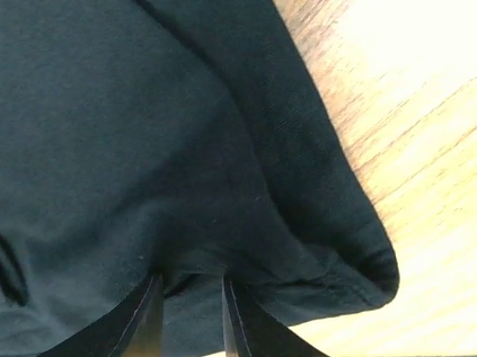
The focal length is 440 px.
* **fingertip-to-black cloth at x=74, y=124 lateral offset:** Left 0.03 m
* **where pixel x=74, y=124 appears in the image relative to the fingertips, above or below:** Above
